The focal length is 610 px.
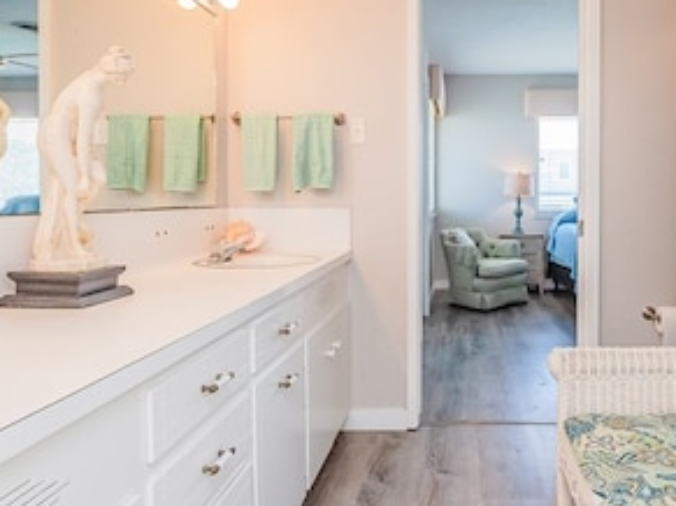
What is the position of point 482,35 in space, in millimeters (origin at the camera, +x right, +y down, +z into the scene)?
(1234, -1840, 4933)

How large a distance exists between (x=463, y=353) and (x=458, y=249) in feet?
5.33

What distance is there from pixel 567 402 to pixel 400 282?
127cm

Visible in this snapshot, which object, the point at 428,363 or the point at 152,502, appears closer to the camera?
the point at 152,502

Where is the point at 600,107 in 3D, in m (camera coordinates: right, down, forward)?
(1.12, -0.62, 2.38)

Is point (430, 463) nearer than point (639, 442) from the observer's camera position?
No

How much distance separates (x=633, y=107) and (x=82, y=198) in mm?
2023

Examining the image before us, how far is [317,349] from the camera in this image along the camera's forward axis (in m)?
2.13

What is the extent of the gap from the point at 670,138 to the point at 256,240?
5.91 feet

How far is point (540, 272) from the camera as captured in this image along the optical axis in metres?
6.00

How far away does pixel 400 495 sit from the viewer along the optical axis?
7.03 feet

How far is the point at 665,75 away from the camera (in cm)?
231

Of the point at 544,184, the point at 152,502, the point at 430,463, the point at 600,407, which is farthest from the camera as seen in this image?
the point at 544,184

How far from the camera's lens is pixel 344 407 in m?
2.63

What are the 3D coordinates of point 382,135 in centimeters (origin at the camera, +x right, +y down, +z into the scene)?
(22, -51, 267)

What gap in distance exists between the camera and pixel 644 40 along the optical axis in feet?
7.63

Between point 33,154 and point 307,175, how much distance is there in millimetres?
1180

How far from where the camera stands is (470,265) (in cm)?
534

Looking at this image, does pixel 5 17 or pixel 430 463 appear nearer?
pixel 5 17

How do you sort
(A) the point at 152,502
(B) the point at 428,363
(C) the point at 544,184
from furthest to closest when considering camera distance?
(C) the point at 544,184 → (B) the point at 428,363 → (A) the point at 152,502

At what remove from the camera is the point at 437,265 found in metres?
6.49

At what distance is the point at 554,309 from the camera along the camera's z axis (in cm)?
521

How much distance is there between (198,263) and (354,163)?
2.54 ft
